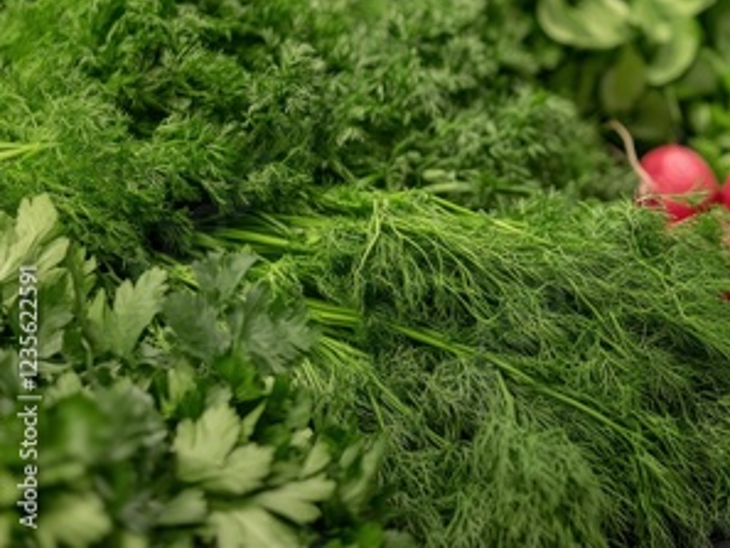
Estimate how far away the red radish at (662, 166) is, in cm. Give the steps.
Edge pixels: (607, 124), (717, 182)
Real span ≈ 4.7 cm
Span in the image = √((717 − 607)² + (182 − 124)²) = 124 px
Focal length ≈ 2060 px
Distance from the camera = focal length × real span / span in the image = 2060 × 4.7 / 124 = 78.1 cm
